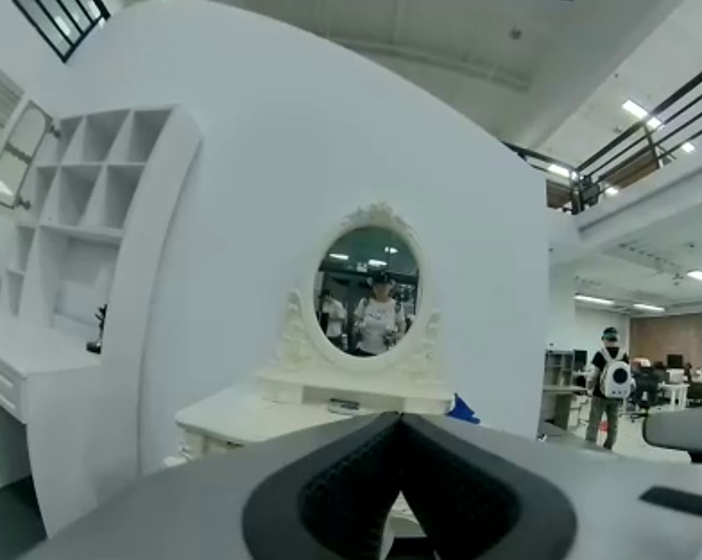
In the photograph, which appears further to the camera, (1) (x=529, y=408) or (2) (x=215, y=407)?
(1) (x=529, y=408)

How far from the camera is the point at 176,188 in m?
1.218

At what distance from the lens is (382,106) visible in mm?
1341

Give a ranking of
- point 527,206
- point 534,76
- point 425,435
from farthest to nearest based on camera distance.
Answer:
point 534,76, point 527,206, point 425,435

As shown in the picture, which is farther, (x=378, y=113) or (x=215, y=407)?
(x=378, y=113)

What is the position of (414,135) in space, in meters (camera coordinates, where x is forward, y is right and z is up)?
(1.305, 0.315, 0.773)

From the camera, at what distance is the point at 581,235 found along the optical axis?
10.294ft

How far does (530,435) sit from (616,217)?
3.437m

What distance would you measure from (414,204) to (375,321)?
0.572m

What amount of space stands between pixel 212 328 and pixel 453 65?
20.297ft

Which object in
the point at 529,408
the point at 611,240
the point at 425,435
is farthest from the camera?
the point at 611,240

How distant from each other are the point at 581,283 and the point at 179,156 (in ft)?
20.219

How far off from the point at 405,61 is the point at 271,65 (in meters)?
4.778

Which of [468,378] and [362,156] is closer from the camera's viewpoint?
[468,378]

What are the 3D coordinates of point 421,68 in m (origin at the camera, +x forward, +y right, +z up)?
(4.648, 1.300, 4.410)

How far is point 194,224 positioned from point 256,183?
1.160 feet

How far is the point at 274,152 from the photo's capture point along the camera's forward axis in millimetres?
1280

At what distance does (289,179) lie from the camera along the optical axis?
125.0cm

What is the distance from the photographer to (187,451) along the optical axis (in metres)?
0.662

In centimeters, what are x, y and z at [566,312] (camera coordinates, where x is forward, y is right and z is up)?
(374.3, 368.7, -56.6)

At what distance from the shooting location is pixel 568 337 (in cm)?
366.4

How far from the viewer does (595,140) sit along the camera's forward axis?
13.261ft

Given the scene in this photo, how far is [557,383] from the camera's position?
3.439 m
